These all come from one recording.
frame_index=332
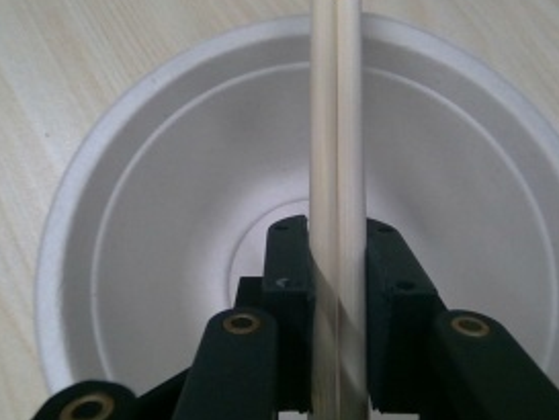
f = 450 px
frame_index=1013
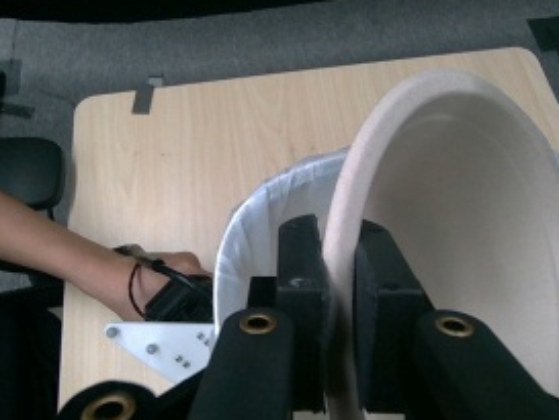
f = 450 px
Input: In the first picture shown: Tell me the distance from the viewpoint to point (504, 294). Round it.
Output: The estimated depth of point (504, 294) from the camera is 0.12 metres.
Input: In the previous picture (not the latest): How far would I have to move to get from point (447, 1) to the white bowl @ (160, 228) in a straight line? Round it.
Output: The segment joining point (447, 1) and the white bowl @ (160, 228) has a length of 0.14 metres.
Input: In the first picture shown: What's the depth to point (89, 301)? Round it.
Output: From the lens, point (89, 301) is about 0.11 metres away.
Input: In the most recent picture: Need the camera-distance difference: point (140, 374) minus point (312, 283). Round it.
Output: Point (140, 374) sits deeper in the scene than point (312, 283), by 0.35 metres.
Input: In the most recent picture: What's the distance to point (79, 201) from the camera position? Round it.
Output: Seen from the camera, point (79, 201) lies at a depth of 0.51 metres.
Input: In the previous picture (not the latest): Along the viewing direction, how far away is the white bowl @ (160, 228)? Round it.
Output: The range from the camera to the white bowl @ (160, 228) is 0.13 metres.
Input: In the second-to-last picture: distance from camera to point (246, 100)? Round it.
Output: Point (246, 100) lies at roughly 0.13 metres from the camera.
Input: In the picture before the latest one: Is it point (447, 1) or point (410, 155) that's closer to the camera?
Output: Looking at point (447, 1) and point (410, 155), the camera sits closer to point (410, 155).
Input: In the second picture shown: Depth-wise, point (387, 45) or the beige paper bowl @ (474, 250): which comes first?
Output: In the comparison between point (387, 45) and the beige paper bowl @ (474, 250), the closer to the camera is the beige paper bowl @ (474, 250).
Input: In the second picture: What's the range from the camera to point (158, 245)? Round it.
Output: Relative to the camera, point (158, 245) sits at a depth of 0.48 metres.
